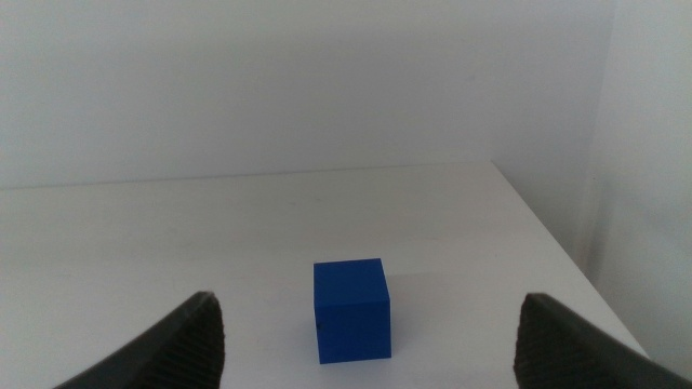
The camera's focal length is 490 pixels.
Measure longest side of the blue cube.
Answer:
69 millimeters
